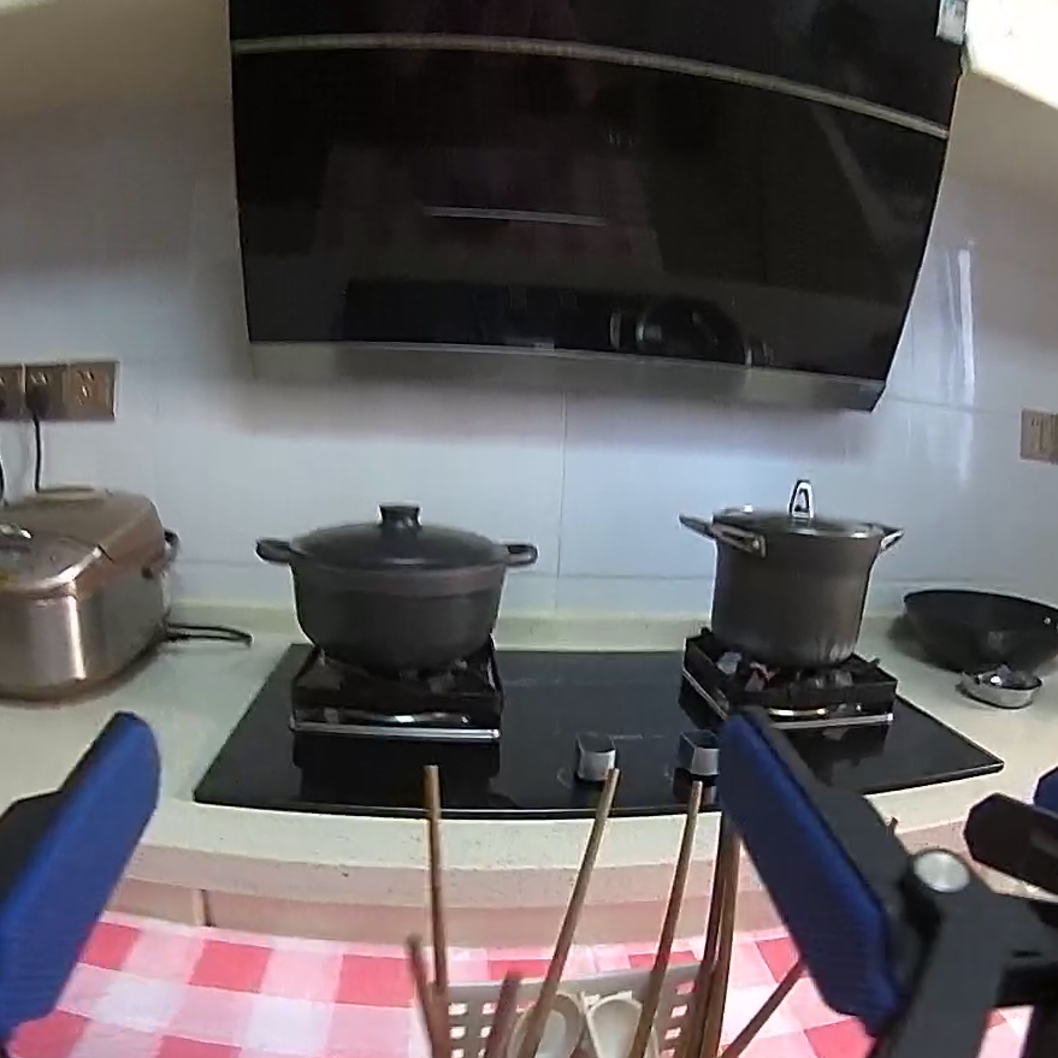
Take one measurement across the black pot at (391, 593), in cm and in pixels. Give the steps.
Physical size ~ 26.3 cm
Edges: (256, 543), (494, 622)
Size in the image = sqrt((494 - 256)**2 + (622 - 543)**2) = 251 px
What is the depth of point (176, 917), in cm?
53.1
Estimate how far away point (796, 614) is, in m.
0.73
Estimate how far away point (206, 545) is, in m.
1.09
